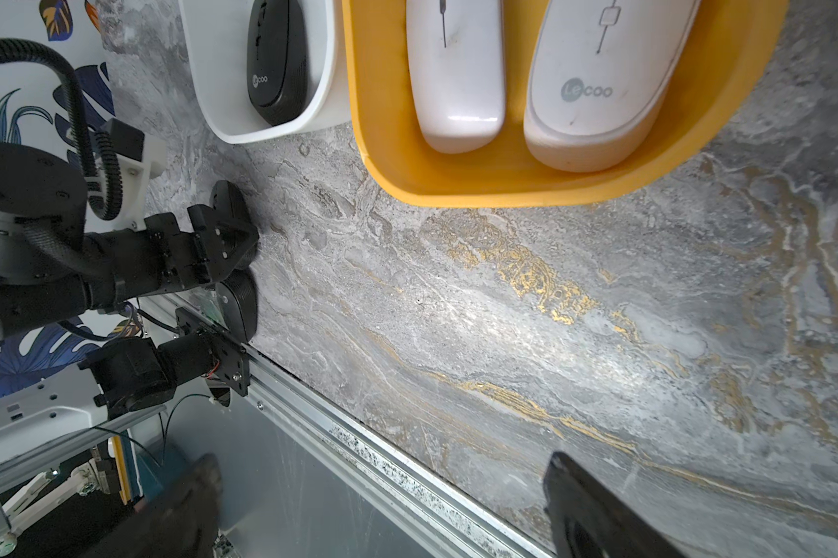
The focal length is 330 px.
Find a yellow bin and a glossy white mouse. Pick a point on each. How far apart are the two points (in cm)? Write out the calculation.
Yellow bin: pixel (432, 174), depth ≈ 20.1 cm
Glossy white mouse: pixel (455, 27), depth ≈ 17.4 cm
Offset in the image plane ≈ 6.4 cm
Depth offset = 20.1 - 17.4 = 2.7 cm
Total distance = √(offset in the image plane² + depth offset²) = √(6.4² + 2.7²) = 6.9 cm
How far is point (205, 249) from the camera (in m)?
0.31
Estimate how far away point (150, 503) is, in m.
0.07
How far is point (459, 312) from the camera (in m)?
0.25
